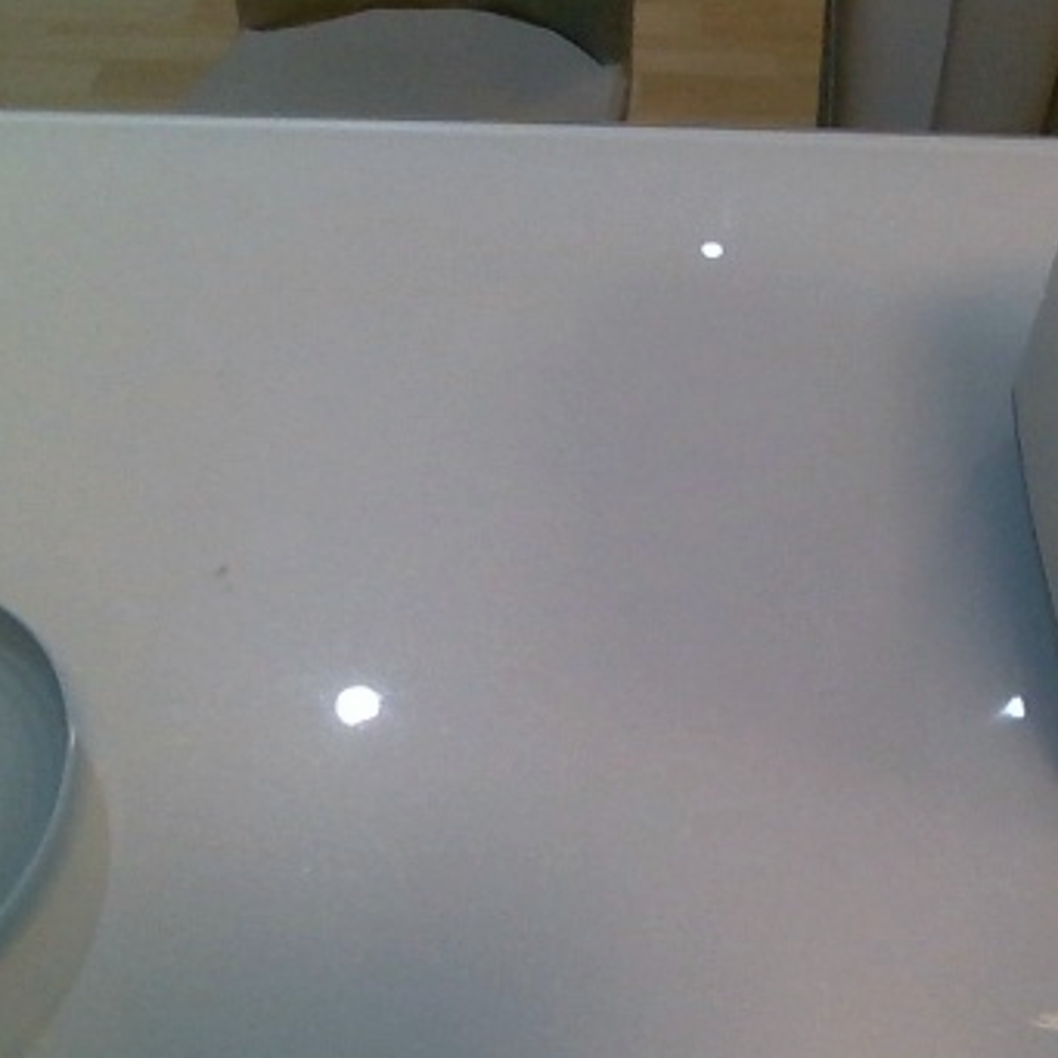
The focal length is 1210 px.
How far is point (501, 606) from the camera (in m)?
0.524
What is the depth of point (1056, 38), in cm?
111.1
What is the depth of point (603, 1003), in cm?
40.3
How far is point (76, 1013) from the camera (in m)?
0.404
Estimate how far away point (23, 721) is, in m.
0.460
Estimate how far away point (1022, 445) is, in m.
0.524
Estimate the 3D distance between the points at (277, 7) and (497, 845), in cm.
136.4
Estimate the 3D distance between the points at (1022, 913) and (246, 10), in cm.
149.5
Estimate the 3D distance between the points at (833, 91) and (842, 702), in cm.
74.4
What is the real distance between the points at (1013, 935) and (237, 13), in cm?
153.9
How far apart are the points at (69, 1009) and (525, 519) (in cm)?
27.3
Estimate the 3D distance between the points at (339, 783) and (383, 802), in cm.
1.8
